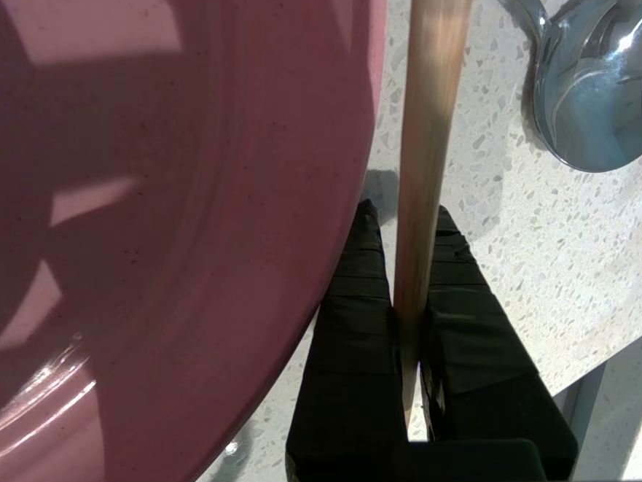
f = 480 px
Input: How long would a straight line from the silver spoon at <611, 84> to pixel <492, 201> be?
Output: About 51 millimeters
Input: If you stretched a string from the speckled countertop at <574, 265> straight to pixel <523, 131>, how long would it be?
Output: About 80 millimeters
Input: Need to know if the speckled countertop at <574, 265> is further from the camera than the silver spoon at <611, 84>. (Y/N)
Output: Y
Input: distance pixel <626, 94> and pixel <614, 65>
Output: About 11 millimeters
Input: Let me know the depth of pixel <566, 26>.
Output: About 132 millimeters
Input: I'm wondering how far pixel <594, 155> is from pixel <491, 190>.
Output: About 38 millimeters
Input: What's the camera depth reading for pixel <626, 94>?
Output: About 146 millimeters
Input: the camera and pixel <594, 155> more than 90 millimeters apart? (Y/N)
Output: Y
